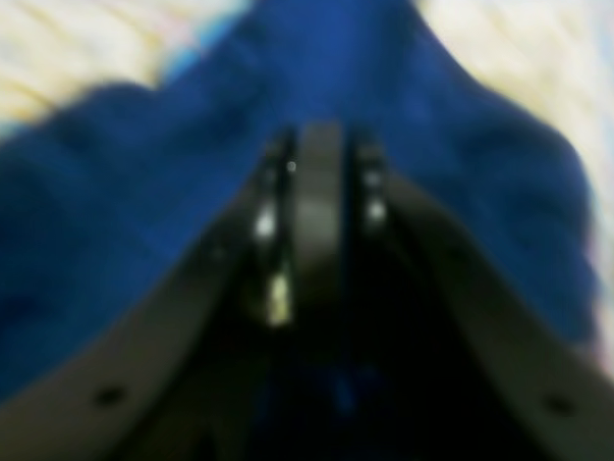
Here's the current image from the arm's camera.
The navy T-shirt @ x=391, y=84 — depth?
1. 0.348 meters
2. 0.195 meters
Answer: 2. 0.195 meters
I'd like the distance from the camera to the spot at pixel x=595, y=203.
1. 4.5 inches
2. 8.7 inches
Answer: 2. 8.7 inches
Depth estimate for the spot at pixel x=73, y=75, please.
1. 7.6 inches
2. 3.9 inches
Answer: 1. 7.6 inches
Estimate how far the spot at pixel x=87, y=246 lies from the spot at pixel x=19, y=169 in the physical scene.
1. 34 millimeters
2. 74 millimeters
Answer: 1. 34 millimeters
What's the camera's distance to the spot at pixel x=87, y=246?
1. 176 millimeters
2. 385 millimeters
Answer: 1. 176 millimeters
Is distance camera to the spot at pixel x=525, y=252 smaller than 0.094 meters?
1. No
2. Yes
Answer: 1. No
